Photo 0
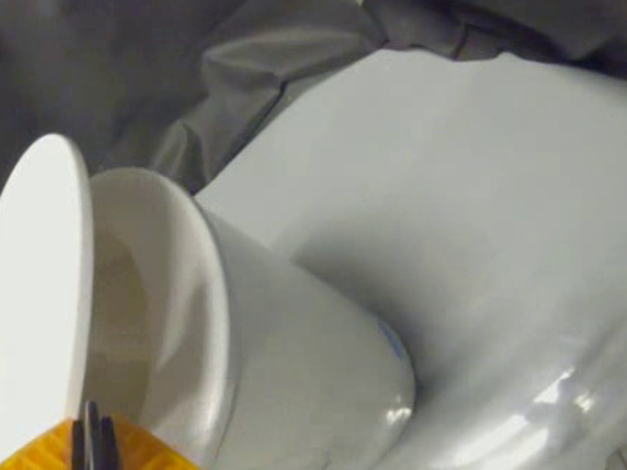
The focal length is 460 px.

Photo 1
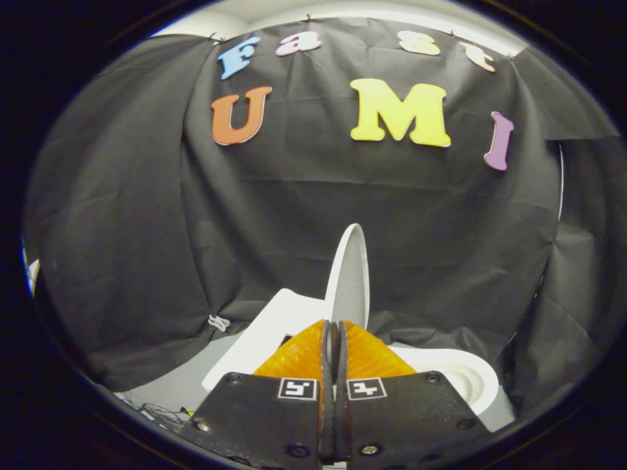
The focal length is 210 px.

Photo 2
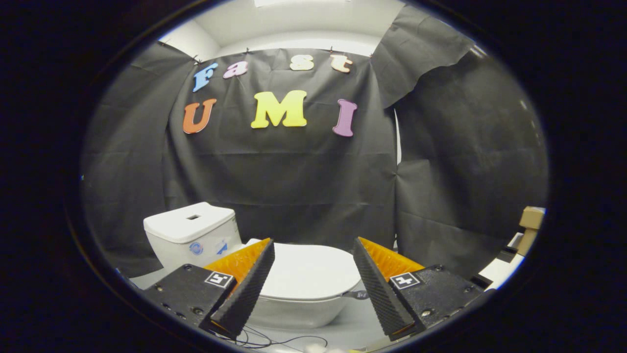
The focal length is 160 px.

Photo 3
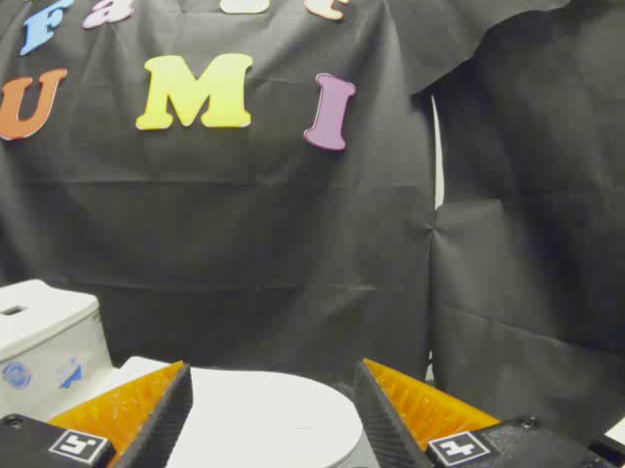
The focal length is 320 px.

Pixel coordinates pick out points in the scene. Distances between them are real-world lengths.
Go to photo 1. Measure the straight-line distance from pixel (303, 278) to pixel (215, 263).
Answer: My estimate is 21.1 inches.
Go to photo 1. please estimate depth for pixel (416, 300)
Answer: 37.6 inches, roughly.
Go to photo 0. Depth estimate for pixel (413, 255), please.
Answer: That's 24.0 inches.
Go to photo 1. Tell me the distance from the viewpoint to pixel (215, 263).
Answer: Estimated at 44.7 inches.
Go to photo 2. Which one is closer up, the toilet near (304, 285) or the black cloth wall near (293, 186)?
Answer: Pretty sure it's the toilet.
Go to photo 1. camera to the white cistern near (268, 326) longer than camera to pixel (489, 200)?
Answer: no
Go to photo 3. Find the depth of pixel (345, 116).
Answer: Looks like 42.0 inches.
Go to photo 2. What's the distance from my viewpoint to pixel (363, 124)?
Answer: It's 41.3 inches away.
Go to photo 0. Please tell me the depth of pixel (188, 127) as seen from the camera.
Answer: Somewhere near 38.4 inches.
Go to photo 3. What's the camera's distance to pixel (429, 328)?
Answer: Its depth is about 40.2 inches.
